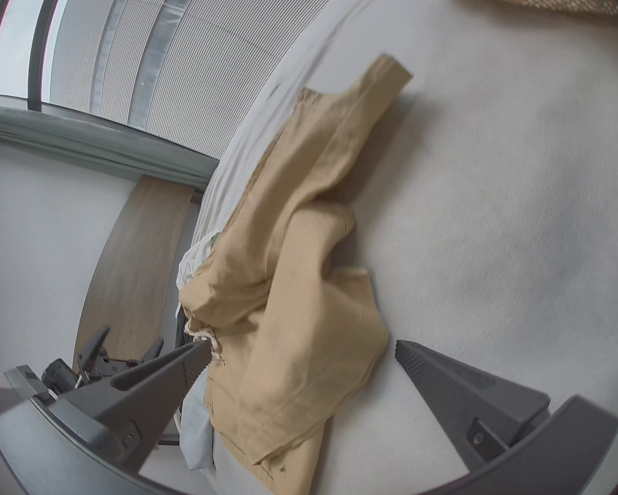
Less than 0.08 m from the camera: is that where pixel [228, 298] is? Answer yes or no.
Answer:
no
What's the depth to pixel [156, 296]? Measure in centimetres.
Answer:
79.0 cm
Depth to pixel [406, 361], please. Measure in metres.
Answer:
0.077 m
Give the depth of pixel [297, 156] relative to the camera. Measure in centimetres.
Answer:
11.4 cm
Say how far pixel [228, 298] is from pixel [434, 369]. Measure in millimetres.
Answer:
188 mm
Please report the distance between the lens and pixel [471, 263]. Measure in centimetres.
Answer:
7.0 cm
